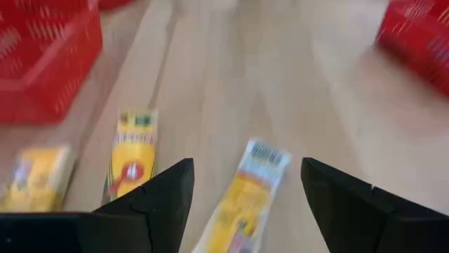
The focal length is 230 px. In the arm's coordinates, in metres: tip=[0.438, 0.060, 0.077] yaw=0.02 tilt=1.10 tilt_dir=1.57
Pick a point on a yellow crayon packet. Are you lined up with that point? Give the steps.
Yellow crayon packet: at (36, 190)
Going straight down, the gripper lands at: (239, 210)
Offset right in the image ≈ -0.130 m
Offset up in the image ≈ 0.009 m
Image right, in the arm's axes = (cos(yaw), sin(yaw)) = (cos(0.02), sin(0.02)) = (1.000, 0.020)
Image up, in the arm's axes = (-sin(yaw), cos(yaw)) = (-0.020, 1.000)
Move = offset right × image right + offset up × image up = -0.130 × (1.000, 0.020) + 0.009 × (-0.020, 1.000) = (-0.130, 0.006) m
Target = tip + move = (0.438, 0.060) + (-0.130, 0.006) = (0.308, 0.066) m
Distance to move = √((-0.130)² + 0.006²) = 0.130 m
Lined up (within 0.02 m)? 0.130 ≥ 0.02, so no
